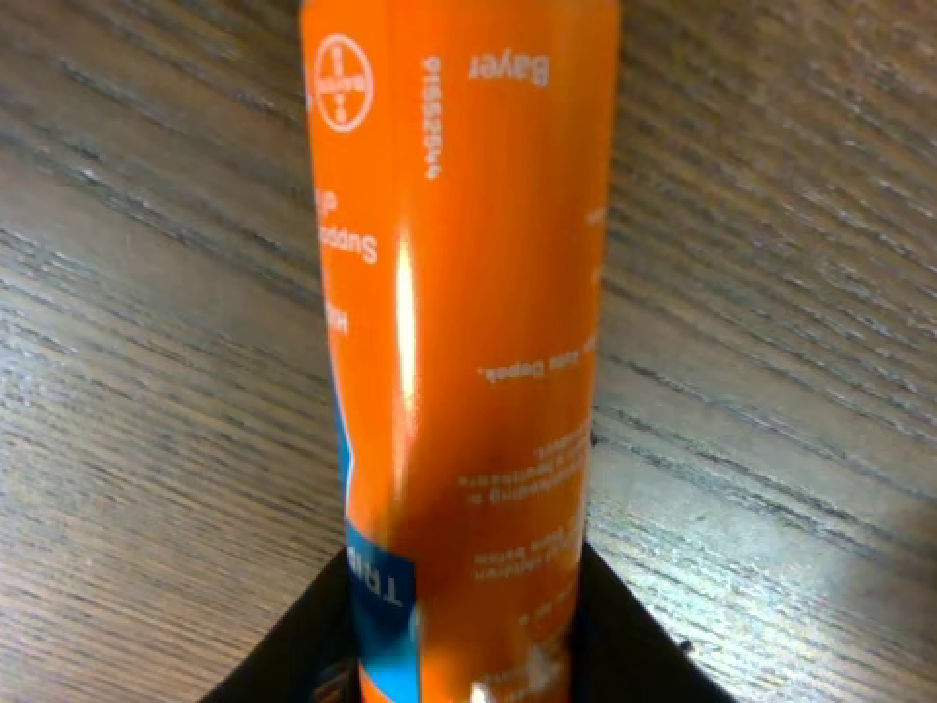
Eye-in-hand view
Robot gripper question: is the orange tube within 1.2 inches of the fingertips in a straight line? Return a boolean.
false
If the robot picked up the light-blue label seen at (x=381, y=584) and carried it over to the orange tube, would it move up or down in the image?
up
